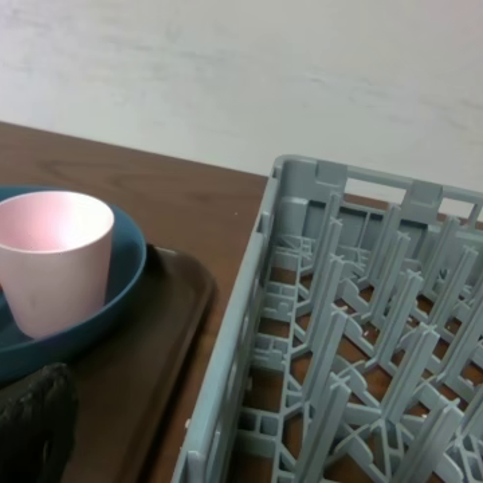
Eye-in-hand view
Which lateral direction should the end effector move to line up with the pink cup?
left
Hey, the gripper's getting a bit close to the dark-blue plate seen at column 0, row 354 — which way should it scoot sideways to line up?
left
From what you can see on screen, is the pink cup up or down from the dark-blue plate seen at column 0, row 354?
up
